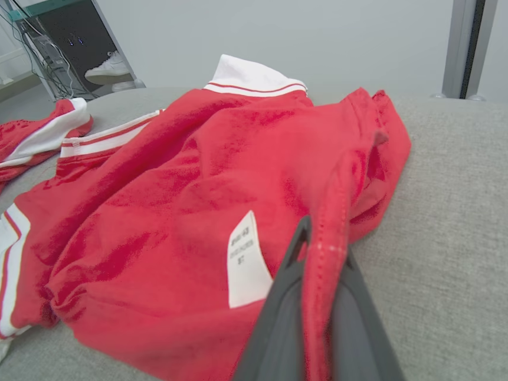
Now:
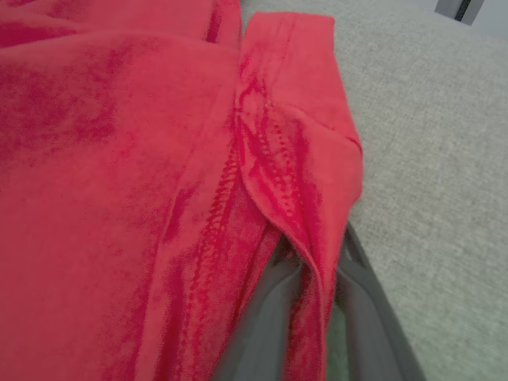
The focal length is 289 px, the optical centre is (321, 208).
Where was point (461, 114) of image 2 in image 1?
[492, 166]
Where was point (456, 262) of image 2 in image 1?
out of view
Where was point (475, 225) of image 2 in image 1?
out of view
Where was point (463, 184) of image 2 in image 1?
out of view
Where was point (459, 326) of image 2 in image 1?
out of view
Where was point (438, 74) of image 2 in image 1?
[467, 143]
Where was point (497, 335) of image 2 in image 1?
out of view
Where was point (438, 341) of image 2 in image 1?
out of view
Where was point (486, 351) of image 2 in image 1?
out of view
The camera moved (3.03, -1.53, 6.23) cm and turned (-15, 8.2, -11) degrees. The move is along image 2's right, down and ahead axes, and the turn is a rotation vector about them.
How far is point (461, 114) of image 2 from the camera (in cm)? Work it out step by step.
Match in image 1: (492, 166)
Lens distortion: small
With the camera's turn undone = (492, 166) rotated by (15, -8.2, 11) degrees = (460, 121)
Shift in y = 121 - 114 = 7 px, too small to triangulate
Estimated depth: about 14.0 cm
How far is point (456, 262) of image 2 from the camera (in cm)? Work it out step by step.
Match in image 1: out of view, so can't triangulate
Estimated depth: about 9.9 cm
